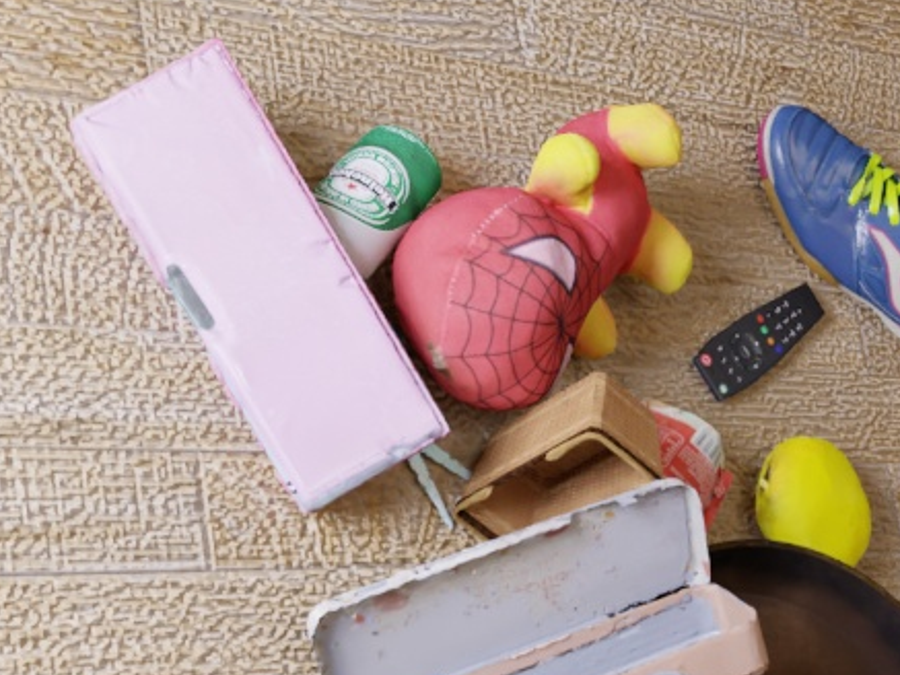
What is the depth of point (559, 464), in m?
1.004
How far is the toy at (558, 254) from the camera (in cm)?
106.4
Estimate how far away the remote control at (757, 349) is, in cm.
121.8
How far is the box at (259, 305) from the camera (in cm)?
95.9
